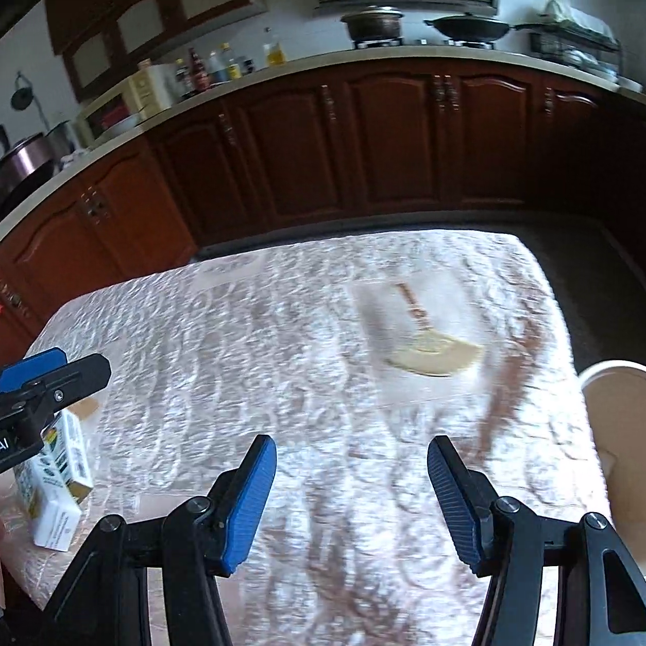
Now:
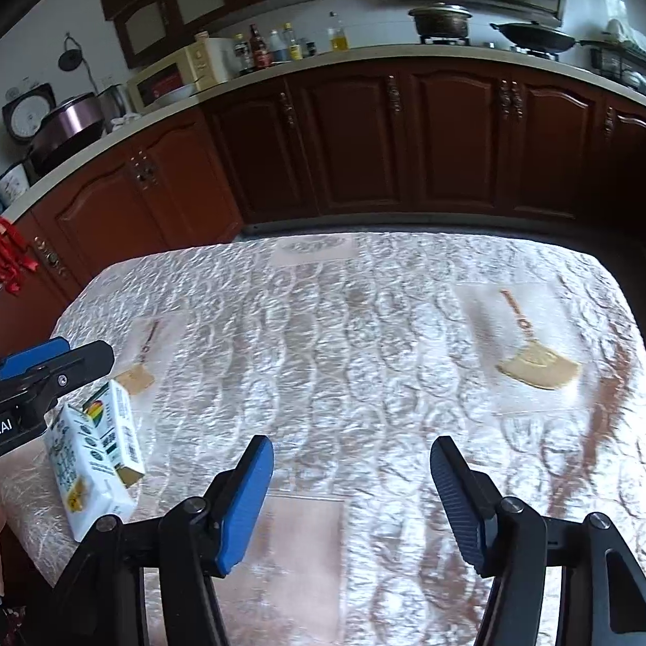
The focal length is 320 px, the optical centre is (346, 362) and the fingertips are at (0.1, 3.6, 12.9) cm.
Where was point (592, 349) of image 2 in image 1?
[496, 328]
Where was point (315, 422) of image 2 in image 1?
[219, 429]
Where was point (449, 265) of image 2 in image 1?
[348, 266]
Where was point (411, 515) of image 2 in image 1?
[294, 509]
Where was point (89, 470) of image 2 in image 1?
[42, 483]
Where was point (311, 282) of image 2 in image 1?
[223, 300]
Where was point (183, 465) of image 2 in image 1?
[119, 476]
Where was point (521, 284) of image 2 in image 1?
[420, 274]
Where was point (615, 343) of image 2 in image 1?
[525, 319]
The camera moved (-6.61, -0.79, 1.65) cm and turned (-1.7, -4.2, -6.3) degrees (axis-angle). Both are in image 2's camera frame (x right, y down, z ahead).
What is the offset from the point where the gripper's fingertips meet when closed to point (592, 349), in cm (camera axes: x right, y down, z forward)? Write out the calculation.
Same point in image 1: (496, 328)
Lens distortion: too large to triangulate
Estimated depth ~ 21.1 cm
Right of the camera ~ 20.8 cm
Down from the camera ~ -1.2 cm
Offset = (right, down, depth) - fingertips = (20.8, -1.2, 21.1) - (0.1, 3.6, 12.9) = (20.7, -4.8, 8.2) cm
Would the fingertips close on that exact spot? no
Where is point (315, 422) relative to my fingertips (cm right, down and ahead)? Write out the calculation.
Same point in image 1: (219, 429)
Lens distortion: too large to triangulate
Estimated depth ~ 22.4 cm
Right of the camera = (x - centre x) * depth / focal length = (315 - 346) * 22.4 / 320 = -2.2 cm
Down from the camera = (y - centre y) * depth / focal length = (422 - 362) * 22.4 / 320 = 4.2 cm
Offset = (right, down, depth) - fingertips = (-2.2, 4.2, 22.4) - (0.1, 3.6, 12.9) = (-2.3, 0.6, 9.5) cm
Would the fingertips close on that exact spot? no
